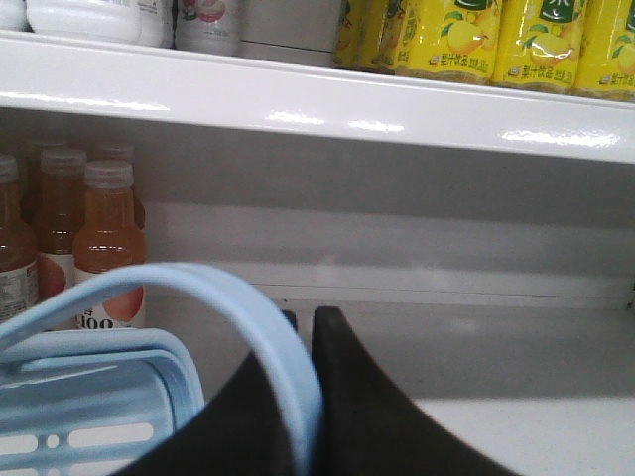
Seen from the camera, which is farther off, the spot at pixel (359, 315) or the spot at pixel (78, 273)? Tell me briefly. Answer: It would be the spot at pixel (359, 315).
From where the camera stands, is the spot at pixel (258, 185) or the spot at pixel (29, 461) closer? Tell me briefly. Answer: It looks like the spot at pixel (29, 461) is nearer.
From the camera's point of view, which is nearer: the spot at pixel (327, 112) or the spot at pixel (408, 244)? Tell me briefly. Answer: It's the spot at pixel (327, 112).
Camera-to-spot at pixel (170, 189) range in centimeters? Tell me briefly. Answer: Around 59.5 centimeters.
Kindly provide the distance between the spot at pixel (258, 185) and the spot at pixel (78, 273). Answer in centimeters. Tell me briefly. Answer: 23.5 centimeters or so.
